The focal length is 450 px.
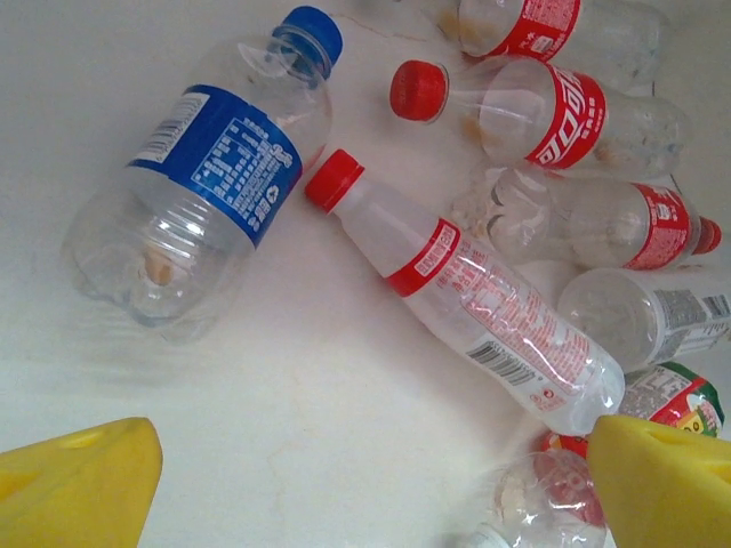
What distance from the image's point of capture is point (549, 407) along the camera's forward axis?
0.241 m

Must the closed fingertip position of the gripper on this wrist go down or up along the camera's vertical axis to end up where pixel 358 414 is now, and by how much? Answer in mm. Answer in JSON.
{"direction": "down", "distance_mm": 40}

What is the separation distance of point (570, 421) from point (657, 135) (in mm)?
220

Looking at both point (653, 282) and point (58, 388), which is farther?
point (653, 282)

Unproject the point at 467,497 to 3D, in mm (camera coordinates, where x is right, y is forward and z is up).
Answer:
(61, 266, -134)

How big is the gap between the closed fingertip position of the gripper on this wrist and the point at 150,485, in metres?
0.046

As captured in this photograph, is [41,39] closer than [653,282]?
Yes

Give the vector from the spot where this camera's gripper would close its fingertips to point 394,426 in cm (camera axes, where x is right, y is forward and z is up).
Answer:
(1.4, 15.5, -5.0)

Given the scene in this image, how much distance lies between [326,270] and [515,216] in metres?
0.107

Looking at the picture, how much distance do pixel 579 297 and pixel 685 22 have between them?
0.328 m

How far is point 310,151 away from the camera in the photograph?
0.191 m

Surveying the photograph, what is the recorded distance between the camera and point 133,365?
0.192 meters

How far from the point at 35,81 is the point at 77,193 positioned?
4.9 centimetres

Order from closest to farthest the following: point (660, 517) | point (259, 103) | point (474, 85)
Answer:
1. point (660, 517)
2. point (259, 103)
3. point (474, 85)

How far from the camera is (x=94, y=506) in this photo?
73 mm

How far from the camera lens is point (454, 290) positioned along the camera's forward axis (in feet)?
0.724

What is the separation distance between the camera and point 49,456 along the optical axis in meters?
0.074

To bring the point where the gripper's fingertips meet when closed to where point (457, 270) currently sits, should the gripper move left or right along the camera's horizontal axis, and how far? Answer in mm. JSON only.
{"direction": "right", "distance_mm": 43}

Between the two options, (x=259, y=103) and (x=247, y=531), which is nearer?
(x=259, y=103)

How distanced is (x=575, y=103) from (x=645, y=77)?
152 mm

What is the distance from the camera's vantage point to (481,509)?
0.271 meters

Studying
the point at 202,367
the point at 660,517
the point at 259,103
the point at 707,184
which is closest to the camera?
the point at 660,517

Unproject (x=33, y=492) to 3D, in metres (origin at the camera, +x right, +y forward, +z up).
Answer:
(-0.047, 0.064, -0.031)

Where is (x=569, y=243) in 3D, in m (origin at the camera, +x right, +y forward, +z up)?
(0.126, 0.278, 0.018)

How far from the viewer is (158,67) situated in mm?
209

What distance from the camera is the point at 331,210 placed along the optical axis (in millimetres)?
226

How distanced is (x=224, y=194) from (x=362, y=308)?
11.0 cm
